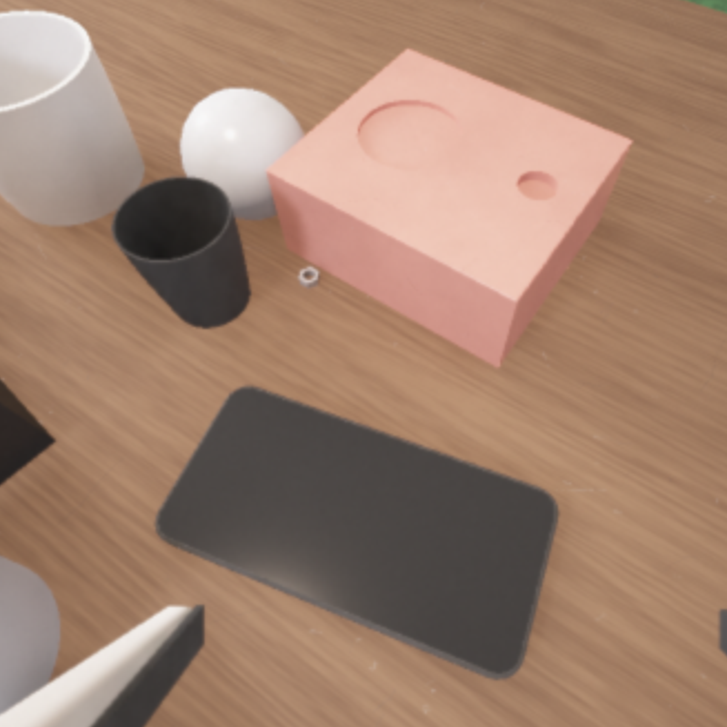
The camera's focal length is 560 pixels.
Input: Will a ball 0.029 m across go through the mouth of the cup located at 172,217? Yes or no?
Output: Yes.
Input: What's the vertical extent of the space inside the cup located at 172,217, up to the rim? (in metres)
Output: Approx. 0.053 m.
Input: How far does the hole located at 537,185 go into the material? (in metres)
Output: Approx. 0.006 m.
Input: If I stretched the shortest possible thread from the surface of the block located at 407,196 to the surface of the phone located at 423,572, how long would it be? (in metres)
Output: Approx. 0.054 m.
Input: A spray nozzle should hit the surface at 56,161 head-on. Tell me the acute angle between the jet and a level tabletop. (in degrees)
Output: Approx. 2°.
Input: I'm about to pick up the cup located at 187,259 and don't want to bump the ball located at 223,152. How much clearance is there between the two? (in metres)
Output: Approx. 0.014 m.
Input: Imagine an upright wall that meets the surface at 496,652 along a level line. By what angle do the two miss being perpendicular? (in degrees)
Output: Approx. 0°.
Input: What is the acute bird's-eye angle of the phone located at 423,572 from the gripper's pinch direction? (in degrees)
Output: Approx. 20°.
